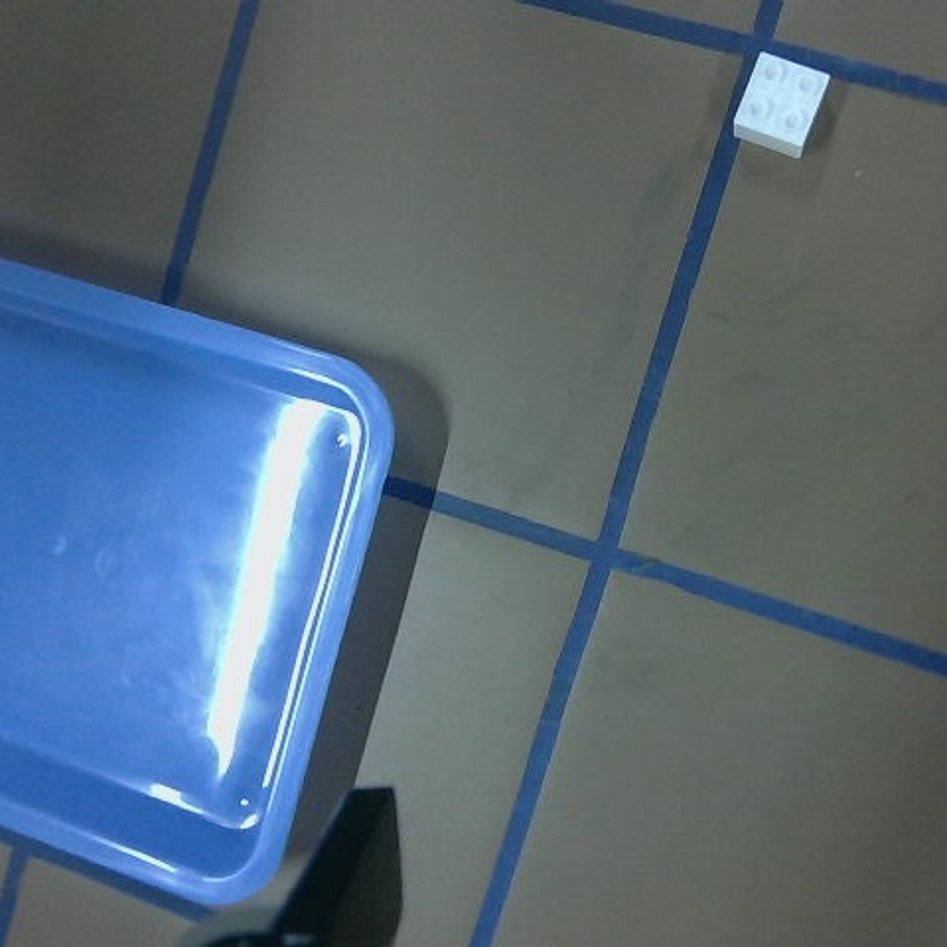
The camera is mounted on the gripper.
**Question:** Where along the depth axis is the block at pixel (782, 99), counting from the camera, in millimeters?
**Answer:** 392 millimeters

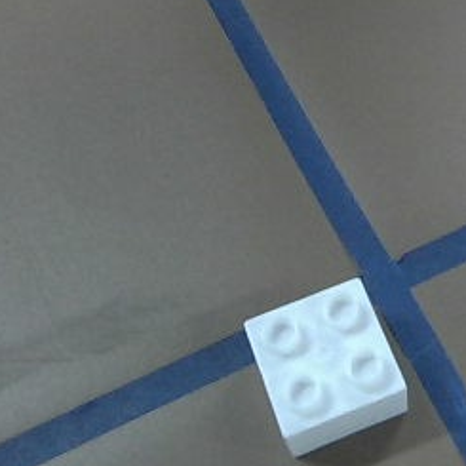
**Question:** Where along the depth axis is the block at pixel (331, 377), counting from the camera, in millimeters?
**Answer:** 213 millimeters

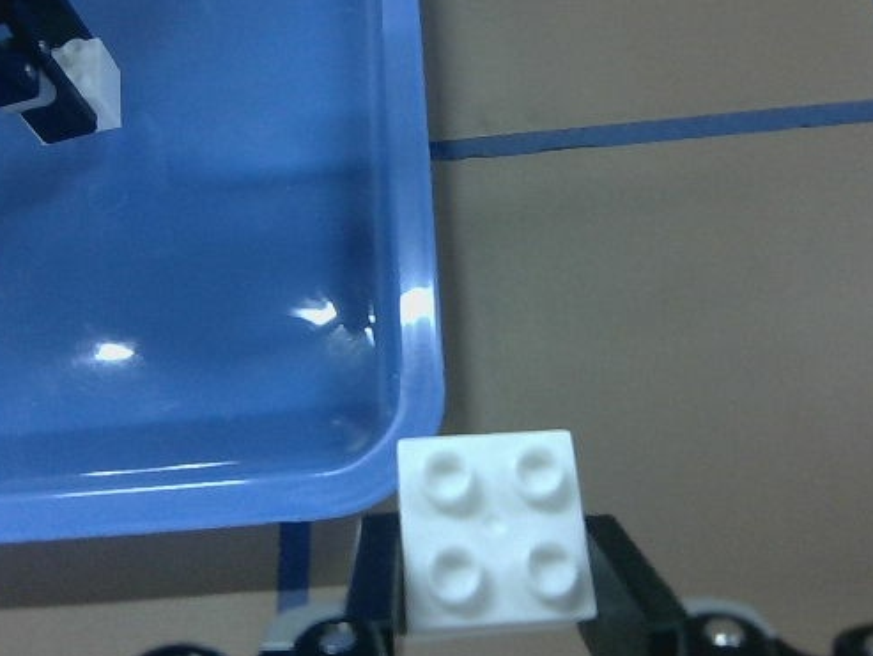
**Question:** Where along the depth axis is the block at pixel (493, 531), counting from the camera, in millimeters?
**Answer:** 145 millimeters

